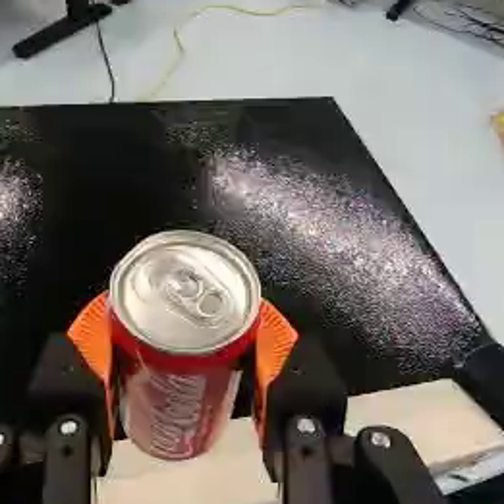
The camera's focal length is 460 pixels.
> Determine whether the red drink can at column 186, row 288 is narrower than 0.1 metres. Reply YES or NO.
YES
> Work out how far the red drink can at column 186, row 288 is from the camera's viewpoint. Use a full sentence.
The z-distance from the camera to the red drink can at column 186, row 288 is 17.3 centimetres.
